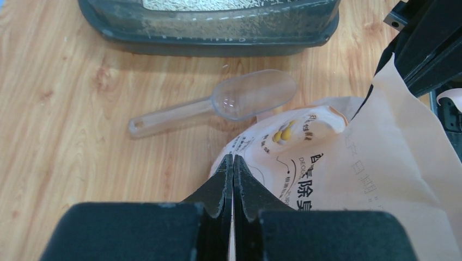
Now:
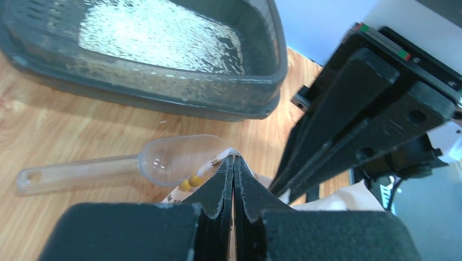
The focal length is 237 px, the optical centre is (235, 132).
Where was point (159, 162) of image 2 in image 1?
[228, 102]
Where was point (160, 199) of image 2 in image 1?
[234, 134]
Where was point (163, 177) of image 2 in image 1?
[233, 114]
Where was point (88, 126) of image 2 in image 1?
[165, 80]
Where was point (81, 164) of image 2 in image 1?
[168, 110]
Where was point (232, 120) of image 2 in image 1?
[290, 53]
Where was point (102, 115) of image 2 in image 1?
[173, 69]
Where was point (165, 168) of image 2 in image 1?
[234, 106]
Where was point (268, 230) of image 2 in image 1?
on the gripper
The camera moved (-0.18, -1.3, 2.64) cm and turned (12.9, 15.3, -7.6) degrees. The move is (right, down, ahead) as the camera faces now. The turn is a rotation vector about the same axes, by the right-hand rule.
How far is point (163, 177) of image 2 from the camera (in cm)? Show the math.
Same point in image 1: (233, 114)
Lens distortion: small
Corrected for the turn = (233, 114) rotated by (-12.9, -15.3, 7.6) degrees = (167, 164)
Shift in y = 164 − 177 = -13 px
Pixels from centre = 164 − 132 = 32 px
Depth = (focal length × move down − pixels from centre × move ahead) / shift = (237 × (-1.3) − 32 × 2.64) / (-13) = (-308.1 − 84.48) / (-13) = -392.58 / (-13) = 30.2 cm
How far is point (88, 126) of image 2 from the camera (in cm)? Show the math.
Same point in image 1: (165, 80)
Lens distortion: small
Corrected for the turn = (165, 80) rotated by (-12.9, -15.3, 7.6) degrees = (97, 117)
Shift in x = 97 − 88 = 9 px, too small to triangulate
Estimated depth ≈ 29.2 cm
